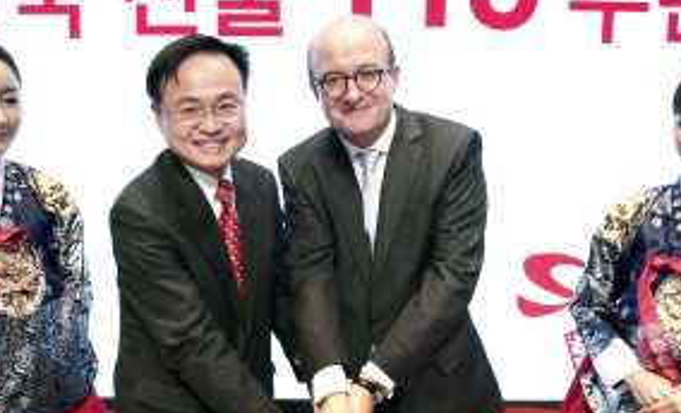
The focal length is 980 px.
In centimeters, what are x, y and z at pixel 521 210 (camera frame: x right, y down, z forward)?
(60, 2, 328)

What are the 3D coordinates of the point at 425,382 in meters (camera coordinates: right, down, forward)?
(0.18, 0.37, 2.04)

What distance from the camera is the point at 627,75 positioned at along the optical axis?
3.25m

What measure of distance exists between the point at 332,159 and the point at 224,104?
291 mm

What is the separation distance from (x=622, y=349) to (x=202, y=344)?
0.86 meters

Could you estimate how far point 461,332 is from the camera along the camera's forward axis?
2.09 m

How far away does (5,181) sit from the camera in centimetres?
209

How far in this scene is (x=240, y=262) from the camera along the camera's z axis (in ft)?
6.49

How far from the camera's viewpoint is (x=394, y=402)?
6.68 ft

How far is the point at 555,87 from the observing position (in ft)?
10.7

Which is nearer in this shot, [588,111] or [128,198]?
[128,198]

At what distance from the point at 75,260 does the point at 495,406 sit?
989mm

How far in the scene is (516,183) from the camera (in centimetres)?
327

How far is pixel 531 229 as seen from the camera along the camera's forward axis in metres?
3.29

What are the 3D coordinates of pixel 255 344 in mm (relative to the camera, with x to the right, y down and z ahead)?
(-176, 285, 1991)

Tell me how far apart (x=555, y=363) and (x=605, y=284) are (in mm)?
1338

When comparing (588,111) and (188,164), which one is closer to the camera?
(188,164)

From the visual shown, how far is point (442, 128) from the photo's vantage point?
205 centimetres

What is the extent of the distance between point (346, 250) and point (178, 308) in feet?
1.22

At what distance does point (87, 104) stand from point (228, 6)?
0.56 metres

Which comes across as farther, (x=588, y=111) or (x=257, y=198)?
(x=588, y=111)
